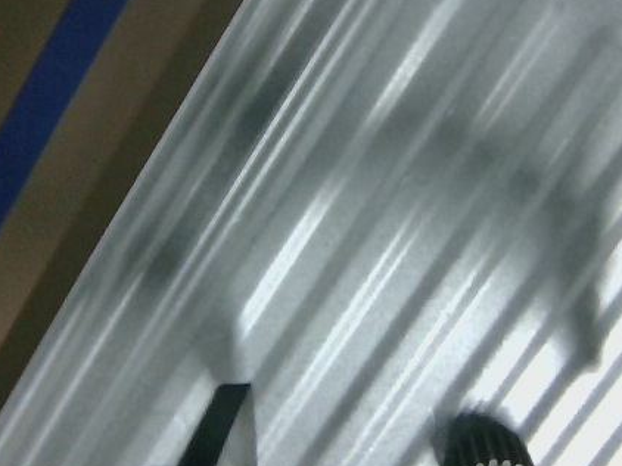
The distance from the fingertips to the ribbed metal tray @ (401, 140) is 6.3 centimetres.
